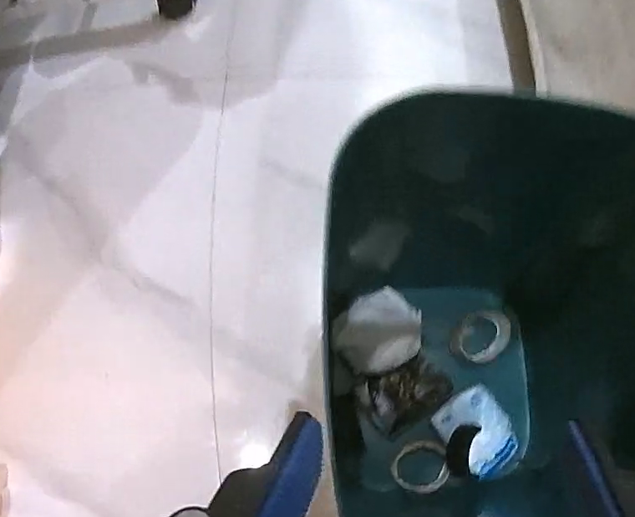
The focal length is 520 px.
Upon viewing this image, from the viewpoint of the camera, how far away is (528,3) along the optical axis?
1.485ft

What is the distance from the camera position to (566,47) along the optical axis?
1.243 ft

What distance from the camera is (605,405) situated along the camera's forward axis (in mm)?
323

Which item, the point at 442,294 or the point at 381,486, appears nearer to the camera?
the point at 381,486

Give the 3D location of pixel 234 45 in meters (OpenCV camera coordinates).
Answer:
(-0.104, -0.239, 0.548)

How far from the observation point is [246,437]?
1.419ft

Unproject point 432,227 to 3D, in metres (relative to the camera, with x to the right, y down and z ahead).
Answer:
(0.076, -0.021, 0.338)

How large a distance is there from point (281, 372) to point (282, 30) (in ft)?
1.24

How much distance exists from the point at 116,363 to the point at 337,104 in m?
0.34

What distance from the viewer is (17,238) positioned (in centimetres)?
47.4

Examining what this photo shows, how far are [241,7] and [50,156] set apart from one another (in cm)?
27.6

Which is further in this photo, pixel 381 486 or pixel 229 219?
pixel 229 219

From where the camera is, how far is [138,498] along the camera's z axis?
411 millimetres

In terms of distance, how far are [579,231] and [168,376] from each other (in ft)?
1.18

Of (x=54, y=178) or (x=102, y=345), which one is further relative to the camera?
(x=54, y=178)

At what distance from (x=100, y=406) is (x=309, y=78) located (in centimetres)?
39.1

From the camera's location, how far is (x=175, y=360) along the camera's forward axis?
17.64 inches

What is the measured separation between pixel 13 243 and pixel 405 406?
16.78 inches

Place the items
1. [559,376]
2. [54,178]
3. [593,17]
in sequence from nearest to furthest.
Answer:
[593,17], [559,376], [54,178]

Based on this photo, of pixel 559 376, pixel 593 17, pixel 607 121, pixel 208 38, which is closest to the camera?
pixel 607 121

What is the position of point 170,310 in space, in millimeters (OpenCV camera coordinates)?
(-138, 45, 460)

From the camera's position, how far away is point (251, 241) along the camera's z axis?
0.48 m

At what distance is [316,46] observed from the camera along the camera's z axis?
0.55m
